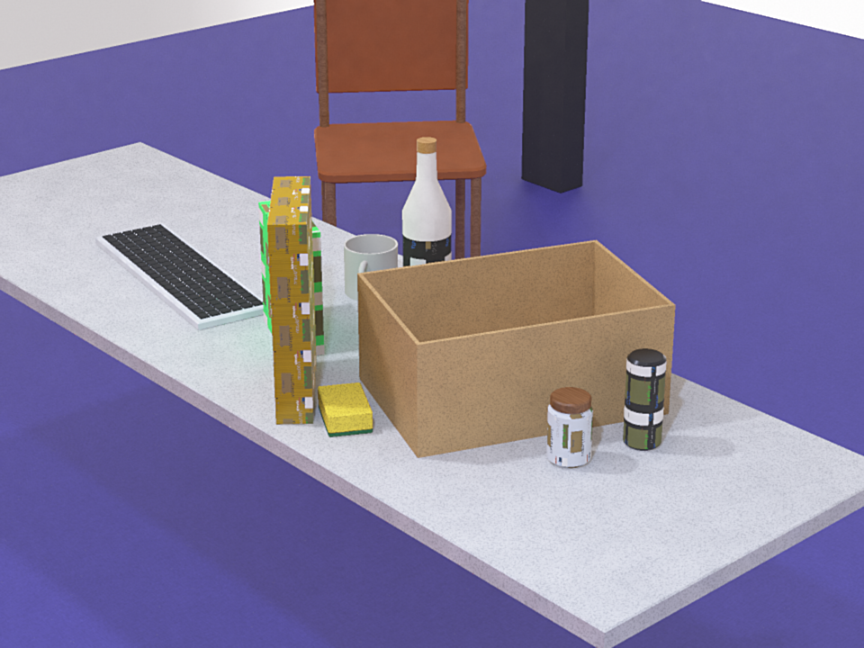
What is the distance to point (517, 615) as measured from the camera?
11.342ft

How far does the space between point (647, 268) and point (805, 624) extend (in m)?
1.825

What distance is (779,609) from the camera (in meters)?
3.473

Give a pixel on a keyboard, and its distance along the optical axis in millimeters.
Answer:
(182,276), 2904 millimeters

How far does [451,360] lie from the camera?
7.624 feet

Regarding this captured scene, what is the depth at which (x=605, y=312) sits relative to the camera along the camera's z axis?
262.9 cm

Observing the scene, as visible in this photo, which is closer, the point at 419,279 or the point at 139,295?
the point at 419,279

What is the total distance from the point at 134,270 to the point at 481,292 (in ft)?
2.207

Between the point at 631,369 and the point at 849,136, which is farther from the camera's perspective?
the point at 849,136

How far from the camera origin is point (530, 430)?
7.915 ft

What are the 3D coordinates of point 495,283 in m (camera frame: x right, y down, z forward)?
(0.095, -0.061, 2.598)

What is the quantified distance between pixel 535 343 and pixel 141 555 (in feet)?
5.155

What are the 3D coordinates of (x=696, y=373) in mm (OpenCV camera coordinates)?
(676, 125, 4453)

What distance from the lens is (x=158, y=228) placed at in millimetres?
3108

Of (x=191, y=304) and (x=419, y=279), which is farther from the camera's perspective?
(x=191, y=304)

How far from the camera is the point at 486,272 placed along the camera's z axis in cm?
258.5

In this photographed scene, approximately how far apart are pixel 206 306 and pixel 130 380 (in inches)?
66.36

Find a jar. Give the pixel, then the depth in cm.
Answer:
[570, 427], 230.8 cm

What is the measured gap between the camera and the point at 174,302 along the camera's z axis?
2.814 metres
